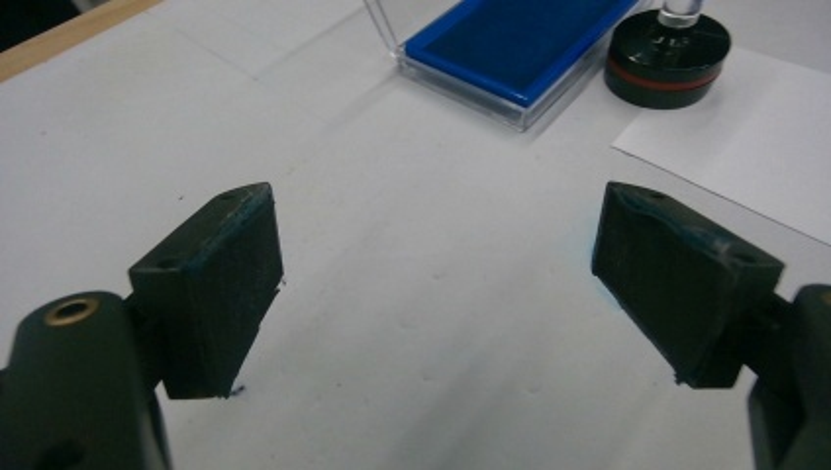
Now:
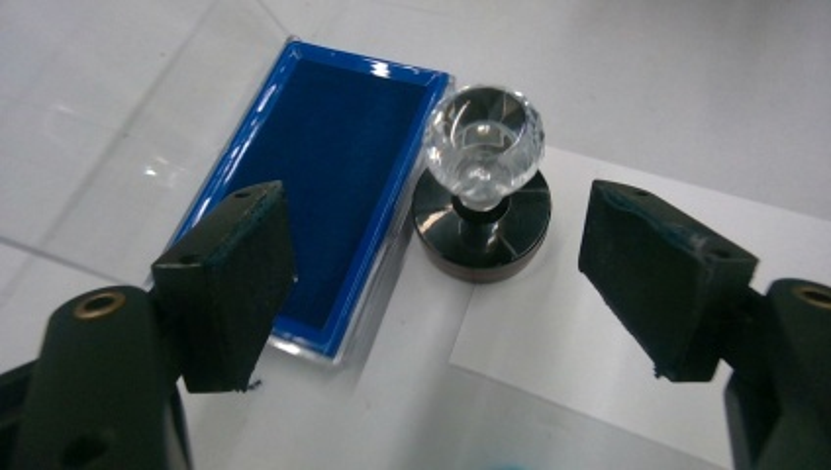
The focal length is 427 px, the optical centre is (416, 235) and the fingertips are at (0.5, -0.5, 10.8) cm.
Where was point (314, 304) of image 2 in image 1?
[520, 76]
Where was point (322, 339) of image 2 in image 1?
[523, 93]
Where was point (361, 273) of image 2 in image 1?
[561, 67]
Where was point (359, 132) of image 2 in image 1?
out of view
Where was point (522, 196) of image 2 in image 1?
[705, 36]
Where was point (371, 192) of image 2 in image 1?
[585, 23]
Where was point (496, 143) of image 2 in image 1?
out of view
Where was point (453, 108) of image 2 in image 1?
out of view
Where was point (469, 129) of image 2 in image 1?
out of view
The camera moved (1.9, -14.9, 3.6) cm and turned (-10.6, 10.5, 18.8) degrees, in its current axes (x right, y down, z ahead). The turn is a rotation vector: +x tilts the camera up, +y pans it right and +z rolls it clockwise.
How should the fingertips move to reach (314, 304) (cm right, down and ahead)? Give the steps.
Same point in image 1: (520, 76)
Lens distortion: small
Corrected for the turn = (520, 76) rotated by (10.6, -10.5, -18.8) degrees = (373, -32)
Shift in y = -32 − 304 = -336 px
Pixels from centre = -32 − 235 = -267 px
Depth = (focal length × move down − pixels from centre × move ahead) ÷ shift = (427 × (-14.9) − (-267) × 3.6) ÷ (-336) = (-6362.3 − (-961.2)) ÷ (-336) = -5401.1 ÷ (-336) = 16.1 cm
Right of the camera = (x − centre x) × depth ÷ focal length = (314 − 416) × 16.1 ÷ 427 = -3.8 cm
Down from the camera = (y − centre y) × depth ÷ focal length = (304 − 235) × 16.1 ÷ 427 = 2.6 cm
Offset = (right, down, depth) − fingertips = (-3.8, 2.6, 16.1) − (0.5, -0.5, 10.8) = (-4.3, 3.1, 5.3) cm
Between the fingers? no
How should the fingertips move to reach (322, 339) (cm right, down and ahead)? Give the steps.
Same point in image 1: (523, 93)
Lens distortion: small
Corrected for the turn = (523, 93) rotated by (10.6, -10.5, -18.8) degrees = (382, -13)
Shift in y = -13 − 339 = -352 px
Pixels from centre = -13 − 235 = -248 px
Depth = (focal length × move down − pixels from centre × move ahead) ÷ shift = (427 × (-14.9) − (-248) × 3.6) ÷ (-352) = (-6362.3 − (-892.8)) ÷ (-352) = -5469.5 ÷ (-352) = 15.5 cm
Right of the camera = (x − centre x) × depth ÷ focal length = (322 − 416) × 15.5 ÷ 427 = -3.4 cm
Down from the camera = (y − centre y) × depth ÷ focal length = (339 − 235) × 15.5 ÷ 427 = 3.8 cm
Offset = (right, down, depth) − fingertips = (-3.4, 3.8, 15.5) − (0.5, -0.5, 10.8) = (-3.9, 4.3, 4.7) cm
Between the fingers? no
